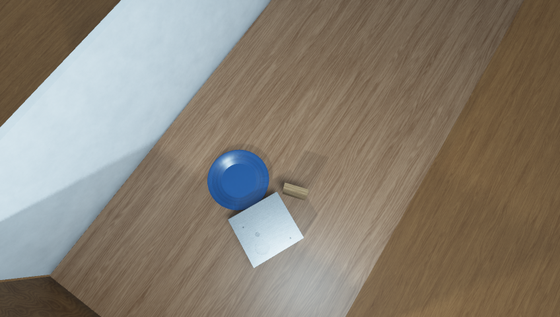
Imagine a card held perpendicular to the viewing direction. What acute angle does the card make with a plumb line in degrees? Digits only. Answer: 75
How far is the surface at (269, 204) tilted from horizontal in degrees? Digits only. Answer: 0
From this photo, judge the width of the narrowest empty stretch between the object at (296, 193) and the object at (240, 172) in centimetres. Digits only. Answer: 5.2
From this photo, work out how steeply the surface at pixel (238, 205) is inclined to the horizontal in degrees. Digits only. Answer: 25
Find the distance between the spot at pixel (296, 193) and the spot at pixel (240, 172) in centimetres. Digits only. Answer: 22.1
